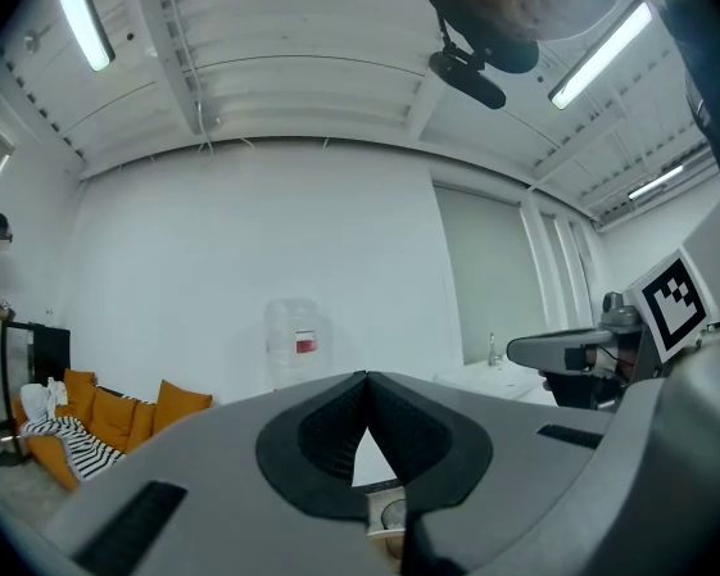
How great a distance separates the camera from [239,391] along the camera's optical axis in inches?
39.23

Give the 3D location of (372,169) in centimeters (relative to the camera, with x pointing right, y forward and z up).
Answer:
(10.9, 150.9, 102.7)

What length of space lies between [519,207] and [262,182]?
313.5 centimetres

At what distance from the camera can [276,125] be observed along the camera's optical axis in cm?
126.6

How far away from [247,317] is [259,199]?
860 millimetres

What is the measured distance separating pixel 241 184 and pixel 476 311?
2.283m

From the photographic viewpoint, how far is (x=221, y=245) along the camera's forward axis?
3.778 ft

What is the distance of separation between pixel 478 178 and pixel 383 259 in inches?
63.94

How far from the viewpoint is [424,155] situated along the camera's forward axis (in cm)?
165.7

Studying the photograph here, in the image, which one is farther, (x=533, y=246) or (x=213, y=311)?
(x=533, y=246)

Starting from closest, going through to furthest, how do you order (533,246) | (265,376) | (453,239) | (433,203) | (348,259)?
(265,376)
(348,259)
(433,203)
(453,239)
(533,246)

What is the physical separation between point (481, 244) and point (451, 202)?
56.2 cm

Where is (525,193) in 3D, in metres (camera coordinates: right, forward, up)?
(2.230, 1.933, 1.258)

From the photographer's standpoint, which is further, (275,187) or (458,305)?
(458,305)

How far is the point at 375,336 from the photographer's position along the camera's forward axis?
1.221 m

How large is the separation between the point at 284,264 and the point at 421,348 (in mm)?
1074

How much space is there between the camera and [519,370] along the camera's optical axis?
3.929 ft

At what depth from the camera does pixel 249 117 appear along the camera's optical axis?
1.220m

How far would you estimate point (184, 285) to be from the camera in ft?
3.441

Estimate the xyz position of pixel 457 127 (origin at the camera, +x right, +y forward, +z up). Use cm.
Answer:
(96.1, 142.5, 157.8)

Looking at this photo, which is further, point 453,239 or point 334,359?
point 453,239

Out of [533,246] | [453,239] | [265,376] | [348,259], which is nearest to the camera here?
[265,376]

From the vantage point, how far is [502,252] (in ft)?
6.073
